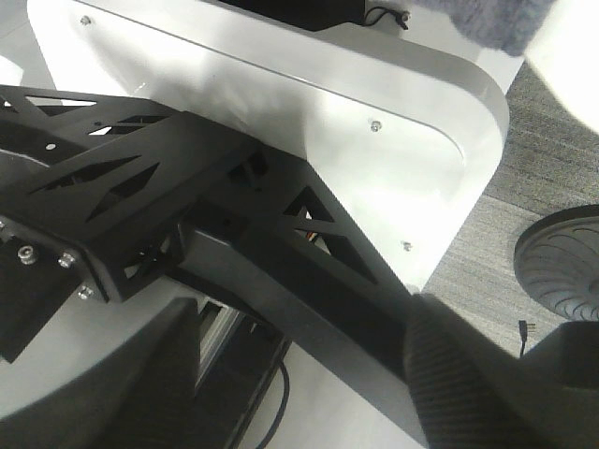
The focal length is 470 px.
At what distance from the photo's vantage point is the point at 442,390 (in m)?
0.10

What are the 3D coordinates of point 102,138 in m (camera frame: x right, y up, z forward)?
(-0.139, 0.049, 0.332)

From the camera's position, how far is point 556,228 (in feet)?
3.40

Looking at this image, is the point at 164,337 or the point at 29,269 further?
the point at 29,269

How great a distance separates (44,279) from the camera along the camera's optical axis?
0.849ft

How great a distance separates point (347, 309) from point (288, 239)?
0.06 meters

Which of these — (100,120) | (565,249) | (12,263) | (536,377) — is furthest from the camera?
(565,249)

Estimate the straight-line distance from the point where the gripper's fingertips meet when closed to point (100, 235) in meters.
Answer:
0.18

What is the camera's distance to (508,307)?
4.657ft

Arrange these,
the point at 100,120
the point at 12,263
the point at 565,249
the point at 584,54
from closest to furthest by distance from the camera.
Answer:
the point at 584,54, the point at 12,263, the point at 100,120, the point at 565,249

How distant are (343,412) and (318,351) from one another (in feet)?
0.43

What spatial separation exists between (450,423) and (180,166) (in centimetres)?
26.0

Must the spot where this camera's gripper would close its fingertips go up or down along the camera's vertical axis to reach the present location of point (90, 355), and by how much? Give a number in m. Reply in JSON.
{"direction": "down", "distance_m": 0.072}

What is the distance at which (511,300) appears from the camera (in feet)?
4.58

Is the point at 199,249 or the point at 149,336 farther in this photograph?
the point at 199,249

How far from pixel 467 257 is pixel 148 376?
54.21 inches

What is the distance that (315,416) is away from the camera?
386 millimetres

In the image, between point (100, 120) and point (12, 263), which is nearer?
point (12, 263)

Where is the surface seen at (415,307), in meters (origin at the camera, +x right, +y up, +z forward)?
(0.028, -0.024, 0.113)

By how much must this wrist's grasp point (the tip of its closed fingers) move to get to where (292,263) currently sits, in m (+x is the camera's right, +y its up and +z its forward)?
(-0.005, -0.002, 0.161)

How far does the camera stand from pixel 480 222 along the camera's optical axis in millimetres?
1254

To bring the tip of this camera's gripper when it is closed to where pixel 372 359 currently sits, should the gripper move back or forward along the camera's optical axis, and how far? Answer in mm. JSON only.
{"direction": "forward", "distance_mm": 136}

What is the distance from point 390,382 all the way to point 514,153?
3.206 ft

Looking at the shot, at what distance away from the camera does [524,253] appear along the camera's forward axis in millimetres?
1124

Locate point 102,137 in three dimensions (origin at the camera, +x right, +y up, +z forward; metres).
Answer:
(-0.139, 0.050, 0.333)

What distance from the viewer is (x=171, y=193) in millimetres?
298

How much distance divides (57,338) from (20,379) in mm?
32
